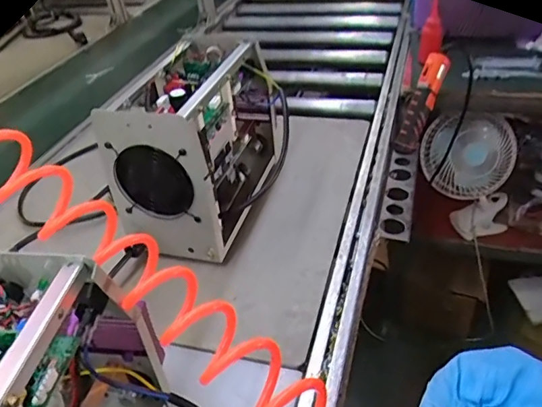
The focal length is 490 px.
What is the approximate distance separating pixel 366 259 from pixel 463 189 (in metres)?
0.569

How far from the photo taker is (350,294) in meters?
0.658

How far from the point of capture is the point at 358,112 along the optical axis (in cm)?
114.4

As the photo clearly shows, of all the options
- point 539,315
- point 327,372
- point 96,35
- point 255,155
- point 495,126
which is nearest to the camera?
point 327,372

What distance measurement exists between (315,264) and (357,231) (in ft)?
0.357

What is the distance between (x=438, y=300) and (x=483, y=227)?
0.258 m

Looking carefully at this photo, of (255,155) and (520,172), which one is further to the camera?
(520,172)

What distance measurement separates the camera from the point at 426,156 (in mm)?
1168

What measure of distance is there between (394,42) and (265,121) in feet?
2.818

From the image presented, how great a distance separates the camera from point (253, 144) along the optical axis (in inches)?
35.59

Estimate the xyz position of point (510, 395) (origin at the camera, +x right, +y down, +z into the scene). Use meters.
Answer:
(0.135, 0.108, 0.275)

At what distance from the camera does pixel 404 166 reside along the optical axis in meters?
0.933

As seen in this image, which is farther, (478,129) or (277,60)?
(277,60)

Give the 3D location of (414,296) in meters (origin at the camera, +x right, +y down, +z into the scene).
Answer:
(0.413, 0.268, 1.406)

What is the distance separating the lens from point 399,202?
83.4 cm

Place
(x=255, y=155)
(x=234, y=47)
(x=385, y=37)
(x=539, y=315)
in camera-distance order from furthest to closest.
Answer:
1. (x=385, y=37)
2. (x=539, y=315)
3. (x=255, y=155)
4. (x=234, y=47)

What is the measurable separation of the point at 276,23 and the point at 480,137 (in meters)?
1.109

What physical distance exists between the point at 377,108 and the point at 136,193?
638mm

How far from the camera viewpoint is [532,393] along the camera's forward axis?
269mm

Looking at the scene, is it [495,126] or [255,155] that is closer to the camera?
[255,155]

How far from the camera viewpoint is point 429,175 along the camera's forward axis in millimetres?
1190

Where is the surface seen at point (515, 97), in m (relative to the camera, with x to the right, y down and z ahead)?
(0.478, -0.208, 0.958)

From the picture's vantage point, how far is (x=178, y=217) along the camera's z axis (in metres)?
0.672
